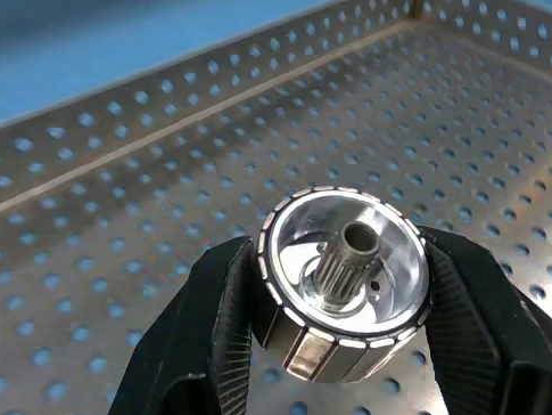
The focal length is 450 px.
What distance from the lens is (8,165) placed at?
0.652 ft

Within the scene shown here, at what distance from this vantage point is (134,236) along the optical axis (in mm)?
198

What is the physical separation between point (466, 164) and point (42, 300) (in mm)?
209

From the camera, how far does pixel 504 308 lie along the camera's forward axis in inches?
2.70

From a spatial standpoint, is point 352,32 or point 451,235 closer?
point 451,235

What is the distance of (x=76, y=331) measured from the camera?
168 millimetres

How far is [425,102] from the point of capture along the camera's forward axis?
0.271 meters

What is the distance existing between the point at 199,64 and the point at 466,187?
151 millimetres

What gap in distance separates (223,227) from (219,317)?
0.133 m

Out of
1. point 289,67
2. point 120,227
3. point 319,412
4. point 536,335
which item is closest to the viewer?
point 536,335

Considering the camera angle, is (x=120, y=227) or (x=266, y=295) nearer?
(x=266, y=295)

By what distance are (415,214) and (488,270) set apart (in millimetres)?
137

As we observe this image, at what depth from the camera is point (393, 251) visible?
0.097 meters

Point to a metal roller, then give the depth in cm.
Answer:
(343, 278), 8.7 cm

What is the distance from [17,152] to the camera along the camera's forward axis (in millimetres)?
198

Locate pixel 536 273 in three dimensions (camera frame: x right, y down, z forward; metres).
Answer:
(0.113, 0.029, 0.192)

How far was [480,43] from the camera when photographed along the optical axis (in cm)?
31.4

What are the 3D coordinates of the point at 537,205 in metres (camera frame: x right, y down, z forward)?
(0.130, -0.001, 0.218)
